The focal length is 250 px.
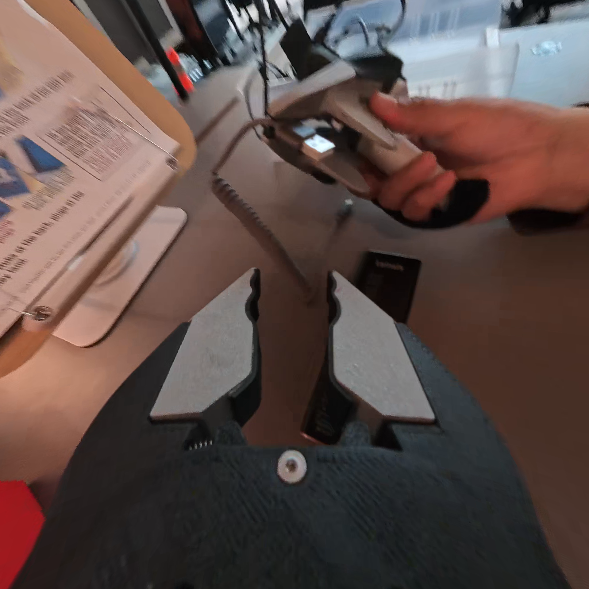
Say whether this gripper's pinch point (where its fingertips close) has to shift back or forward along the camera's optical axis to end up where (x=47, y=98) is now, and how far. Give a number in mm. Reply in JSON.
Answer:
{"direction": "forward", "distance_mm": 69}

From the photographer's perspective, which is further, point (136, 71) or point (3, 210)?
point (136, 71)

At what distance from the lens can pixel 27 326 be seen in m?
0.196

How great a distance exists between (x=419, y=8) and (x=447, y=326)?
0.440 metres

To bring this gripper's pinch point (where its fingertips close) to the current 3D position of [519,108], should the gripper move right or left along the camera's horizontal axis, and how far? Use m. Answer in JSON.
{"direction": "right", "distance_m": 0.145}

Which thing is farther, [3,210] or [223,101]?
[223,101]

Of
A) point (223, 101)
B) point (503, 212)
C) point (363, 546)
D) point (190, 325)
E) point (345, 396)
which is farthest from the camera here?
point (223, 101)

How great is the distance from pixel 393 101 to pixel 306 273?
158mm

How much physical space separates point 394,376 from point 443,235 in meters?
0.232

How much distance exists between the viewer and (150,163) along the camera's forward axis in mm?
270

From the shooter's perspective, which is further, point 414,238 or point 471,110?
point 414,238

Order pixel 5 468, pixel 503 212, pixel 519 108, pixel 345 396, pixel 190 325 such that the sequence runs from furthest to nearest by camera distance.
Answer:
1. pixel 5 468
2. pixel 503 212
3. pixel 519 108
4. pixel 190 325
5. pixel 345 396

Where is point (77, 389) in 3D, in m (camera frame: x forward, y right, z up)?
(0.265, -0.233, -0.102)

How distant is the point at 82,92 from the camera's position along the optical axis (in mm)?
238

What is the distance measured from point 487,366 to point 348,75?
0.216m

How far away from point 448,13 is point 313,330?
1.524 ft

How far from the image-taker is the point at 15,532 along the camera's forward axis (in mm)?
176

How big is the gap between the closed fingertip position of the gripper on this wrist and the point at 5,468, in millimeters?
345

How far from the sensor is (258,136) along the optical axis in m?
0.437

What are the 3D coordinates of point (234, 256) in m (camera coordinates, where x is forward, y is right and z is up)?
(0.308, -0.075, 0.048)

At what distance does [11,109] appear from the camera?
0.206 m

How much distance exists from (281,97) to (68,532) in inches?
6.48

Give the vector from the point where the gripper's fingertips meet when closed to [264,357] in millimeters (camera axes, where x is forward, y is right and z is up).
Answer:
(80, -28, -74)

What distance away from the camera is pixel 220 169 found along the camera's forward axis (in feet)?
1.362

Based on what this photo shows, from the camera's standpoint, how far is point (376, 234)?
0.271 meters

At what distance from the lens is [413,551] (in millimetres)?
40

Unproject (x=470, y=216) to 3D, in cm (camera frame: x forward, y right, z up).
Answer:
(17.7, 12.6, 5.6)
